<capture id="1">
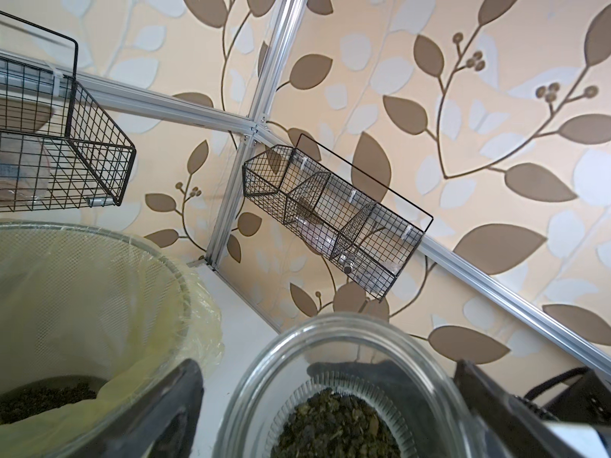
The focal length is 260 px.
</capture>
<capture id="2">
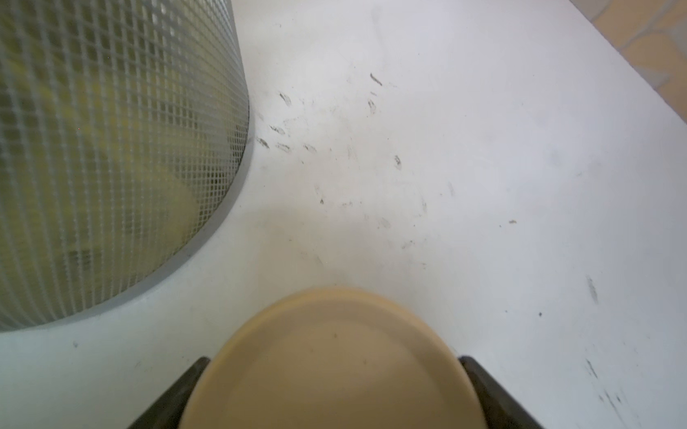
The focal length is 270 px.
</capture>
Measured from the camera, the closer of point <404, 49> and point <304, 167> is point <304, 167>.
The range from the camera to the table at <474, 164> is 19.6 cm.
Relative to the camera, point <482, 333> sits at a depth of 15.8 cm.
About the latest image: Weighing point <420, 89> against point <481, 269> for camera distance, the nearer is point <481, 269>.
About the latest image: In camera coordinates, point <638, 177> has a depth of 21.2 cm.
